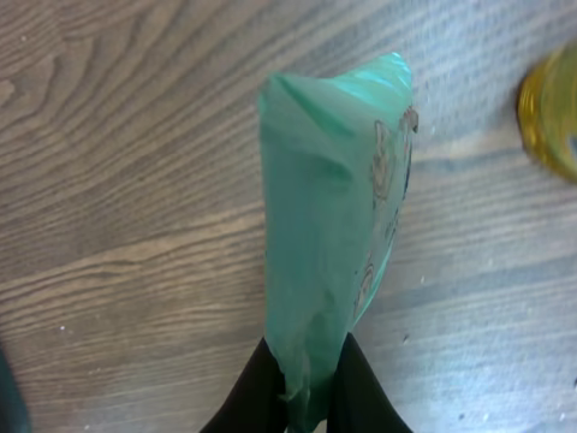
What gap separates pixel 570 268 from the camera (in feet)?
0.634

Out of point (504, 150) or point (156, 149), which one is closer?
point (504, 150)

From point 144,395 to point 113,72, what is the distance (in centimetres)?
21.3

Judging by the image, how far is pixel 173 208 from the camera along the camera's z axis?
0.785ft

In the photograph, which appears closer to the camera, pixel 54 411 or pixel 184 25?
pixel 184 25

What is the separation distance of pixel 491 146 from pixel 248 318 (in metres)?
0.167

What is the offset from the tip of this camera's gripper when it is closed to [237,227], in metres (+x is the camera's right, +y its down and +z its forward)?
(-0.031, -0.027, 0.137)

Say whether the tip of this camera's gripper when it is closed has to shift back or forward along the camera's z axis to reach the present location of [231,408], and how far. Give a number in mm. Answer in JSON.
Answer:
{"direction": "back", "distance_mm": 34}

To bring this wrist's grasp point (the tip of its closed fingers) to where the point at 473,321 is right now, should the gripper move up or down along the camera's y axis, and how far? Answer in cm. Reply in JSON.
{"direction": "down", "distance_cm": 2.4}

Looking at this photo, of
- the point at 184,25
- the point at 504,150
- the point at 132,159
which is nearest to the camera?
the point at 504,150

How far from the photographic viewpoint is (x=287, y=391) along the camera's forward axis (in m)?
0.077

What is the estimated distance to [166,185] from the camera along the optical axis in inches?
9.35

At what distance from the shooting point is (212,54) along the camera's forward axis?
216 mm

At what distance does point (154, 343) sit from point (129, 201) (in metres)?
0.096

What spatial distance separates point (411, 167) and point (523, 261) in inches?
2.96

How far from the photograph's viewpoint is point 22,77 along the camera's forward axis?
24.7 cm

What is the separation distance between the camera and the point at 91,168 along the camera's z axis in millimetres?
248

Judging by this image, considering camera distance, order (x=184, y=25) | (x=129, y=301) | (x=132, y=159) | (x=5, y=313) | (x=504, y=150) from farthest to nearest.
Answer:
(x=5, y=313) → (x=129, y=301) → (x=132, y=159) → (x=184, y=25) → (x=504, y=150)

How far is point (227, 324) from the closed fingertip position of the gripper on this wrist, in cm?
15.9

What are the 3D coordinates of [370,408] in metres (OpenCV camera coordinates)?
(0.013, 0.030, 0.060)

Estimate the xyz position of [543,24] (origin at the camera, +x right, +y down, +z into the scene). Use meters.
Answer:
(0.118, -0.089, 0.176)

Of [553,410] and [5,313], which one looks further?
[5,313]

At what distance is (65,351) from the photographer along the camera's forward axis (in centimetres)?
28.1

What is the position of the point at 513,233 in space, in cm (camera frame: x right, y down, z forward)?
(11.6, 0.9, 19.6)

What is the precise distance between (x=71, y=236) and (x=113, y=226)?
0.112 ft

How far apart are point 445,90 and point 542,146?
0.170 feet

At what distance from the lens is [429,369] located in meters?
0.221
